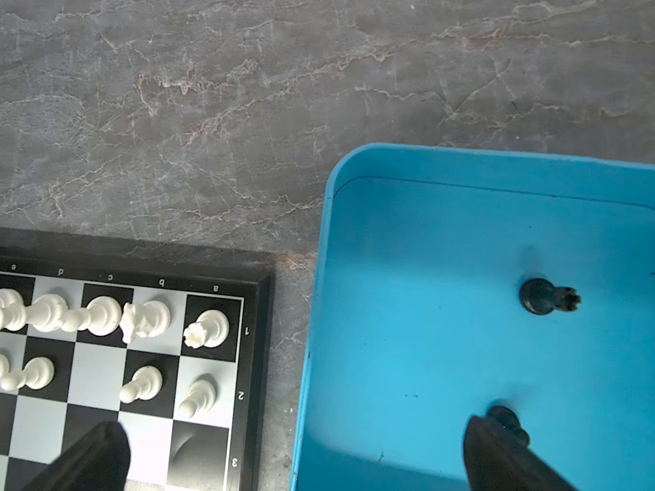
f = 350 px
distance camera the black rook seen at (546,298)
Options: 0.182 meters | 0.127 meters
0.182 meters
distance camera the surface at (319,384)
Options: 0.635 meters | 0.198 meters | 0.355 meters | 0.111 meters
0.198 meters
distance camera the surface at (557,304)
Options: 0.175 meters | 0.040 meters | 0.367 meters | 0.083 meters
0.175 meters
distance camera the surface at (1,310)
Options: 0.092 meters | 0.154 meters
0.154 meters
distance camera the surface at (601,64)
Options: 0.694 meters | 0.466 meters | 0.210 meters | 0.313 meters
0.210 meters
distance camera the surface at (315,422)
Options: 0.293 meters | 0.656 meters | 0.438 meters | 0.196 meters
0.196 meters
